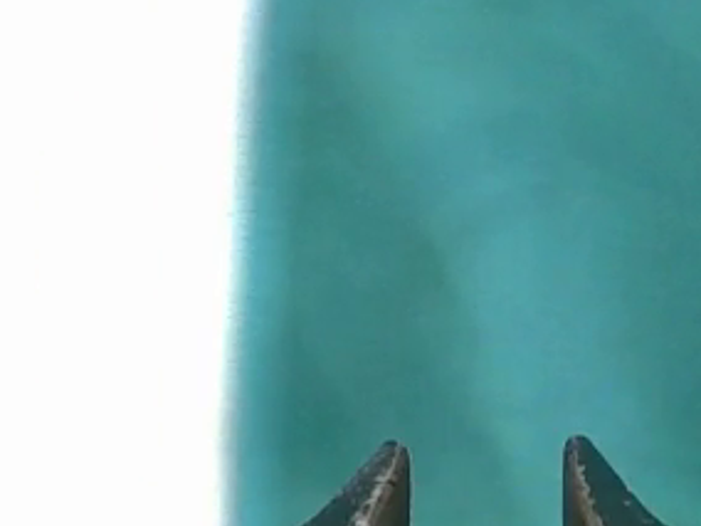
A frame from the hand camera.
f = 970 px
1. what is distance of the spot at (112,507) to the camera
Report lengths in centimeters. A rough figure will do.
19 centimeters.
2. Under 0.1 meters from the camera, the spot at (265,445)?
No.
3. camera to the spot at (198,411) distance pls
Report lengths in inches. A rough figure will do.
8 inches.
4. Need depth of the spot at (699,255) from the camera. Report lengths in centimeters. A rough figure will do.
23 centimeters.
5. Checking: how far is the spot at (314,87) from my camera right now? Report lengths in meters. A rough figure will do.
0.21 meters.
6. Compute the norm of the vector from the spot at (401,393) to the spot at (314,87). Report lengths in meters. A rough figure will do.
0.07 meters.
